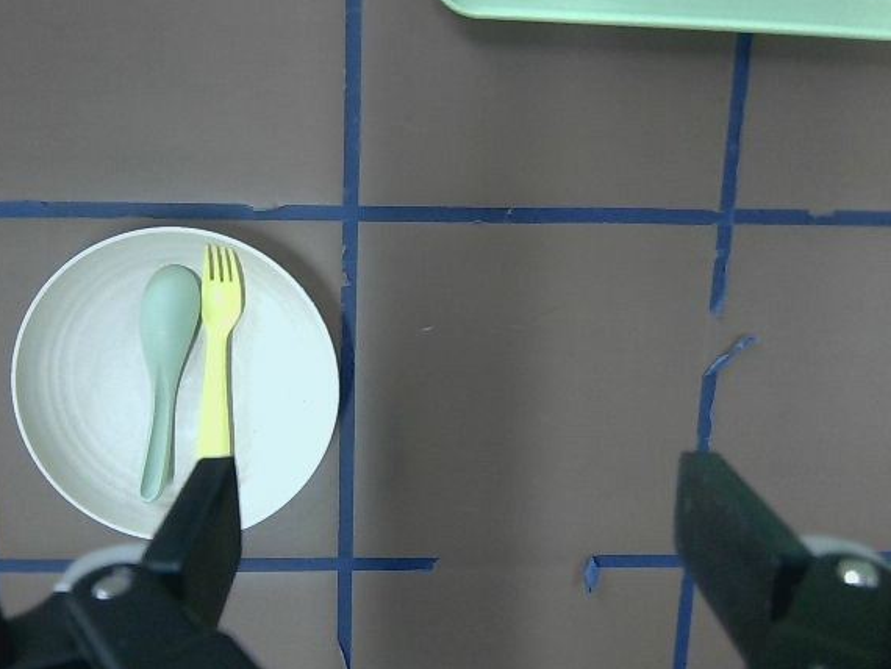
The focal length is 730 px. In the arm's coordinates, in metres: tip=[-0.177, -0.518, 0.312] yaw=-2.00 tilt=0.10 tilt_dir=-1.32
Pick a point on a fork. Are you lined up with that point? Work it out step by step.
Fork: at (222, 293)
Going straight down, the gripper lands at: (395, 290)
Error right in the image ≈ -0.105 m
Error up in the image ≈ 0.003 m
Image right, in the arm's axes = (cos(yaw), sin(yaw)) = (cos(-2.00), sin(-2.00)) = (-0.416, -0.909)
Image up, in the arm's axes = (-sin(yaw), cos(yaw)) = (0.909, -0.416)
Move = error right × image right + error up × image up = -0.105 × (-0.416, -0.909) + 0.003 × (0.909, -0.416) = (0.046, 0.094) m
Goal = tip + move = (-0.177, -0.518) + (0.046, 0.094) = (-0.131, -0.424) m
Distance to move = √(0.046² + 0.094²) = 0.105 m
Lined up (within 0.02 m)? 0.105 ≥ 0.02, so no
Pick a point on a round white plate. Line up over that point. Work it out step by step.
Round white plate: at (80, 374)
Going straight down, the gripper lands at: (395, 290)
Error right in the image ≈ -0.198 m
Error up in the image ≈ -0.049 m
Image right, in the arm's axes = (cos(yaw), sin(yaw)) = (cos(-2.00), sin(-2.00)) = (-0.416, -0.909)
Image up, in the arm's axes = (-sin(yaw), cos(yaw)) = (0.909, -0.416)
Move = error right × image right + error up × image up = -0.198 × (-0.416, -0.909) + (-0.049) × (0.909, -0.416) = (0.038, 0.200) m
Goal = tip + move = (-0.177, -0.518) + (0.038, 0.200) = (-0.139, -0.318) m
Distance to move = √(0.038² + 0.200²) = 0.204 m
Lined up before the move (within 0.02 m)? 0.204 ≥ 0.02, so no
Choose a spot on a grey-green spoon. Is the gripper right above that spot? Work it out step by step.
Grey-green spoon: at (169, 304)
Going straight down, the gripper lands at: (395, 290)
Error right in the image ≈ -0.136 m
Error up in the image ≈ -0.003 m
Image right, in the arm's axes = (cos(yaw), sin(yaw)) = (cos(-2.00), sin(-2.00)) = (-0.416, -0.909)
Image up, in the arm's axes = (-sin(yaw), cos(yaw)) = (0.909, -0.416)
Move = error right × image right + error up × image up = -0.136 × (-0.416, -0.909) + (-0.003) × (0.909, -0.416) = (0.054, 0.125) m
Goal = tip + move = (-0.177, -0.518) + (0.054, 0.125) = (-0.123, -0.393) m
Distance to move = √(0.054² + 0.125²) = 0.136 m
Lined up (within 0.02 m)? 0.136 ≥ 0.02, so no
